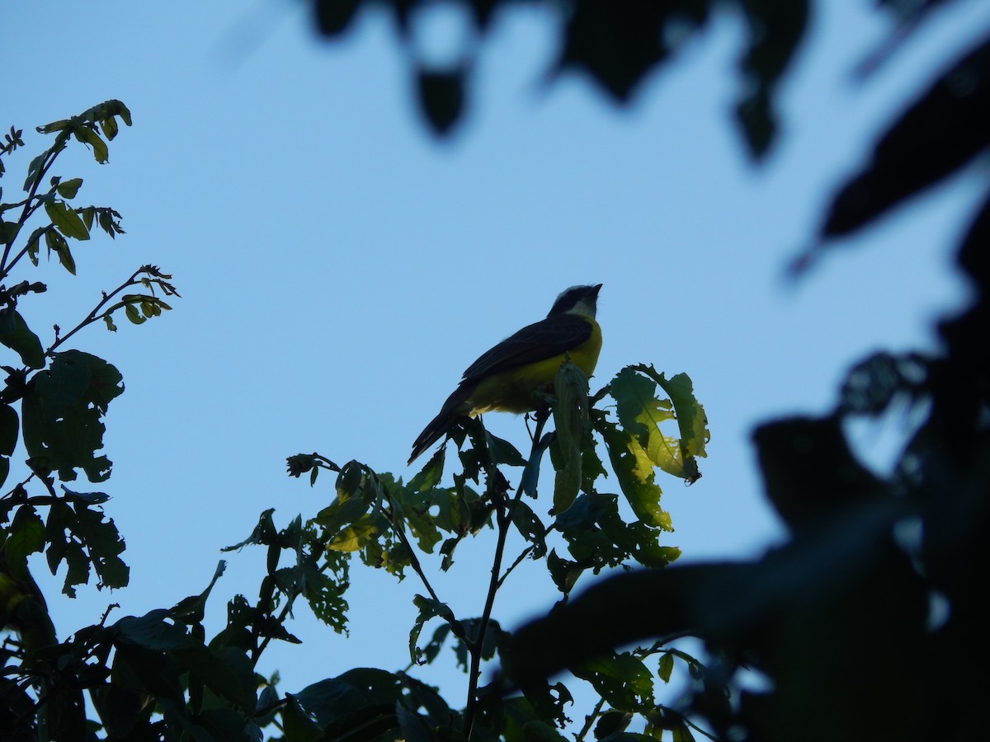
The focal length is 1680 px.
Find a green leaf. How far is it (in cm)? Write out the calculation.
Location: (569, 432)
Opposite edges: (565, 509), (571, 363)
Span in pixels = sqrt((571 - 565)^2 + (509 - 363)^2) = 146 px
Actual span: about 10.0 cm
Depth = focal length * actual span / span in pixels = 1680 * 10.0 / 146 = 115.1 cm
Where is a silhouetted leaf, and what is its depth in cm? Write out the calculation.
Location: (441, 97)
Opposite edges: (440, 69), (441, 135)
Span in pixels = sqrt((441 - 440)^2 + (135 - 69)^2) = 66 px
Actual span: about 3.0 cm
Depth = focal length * actual span / span in pixels = 1680 * 3.0 / 66 = 76.4 cm
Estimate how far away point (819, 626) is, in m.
0.731
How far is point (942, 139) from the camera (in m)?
0.737
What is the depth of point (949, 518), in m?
0.731
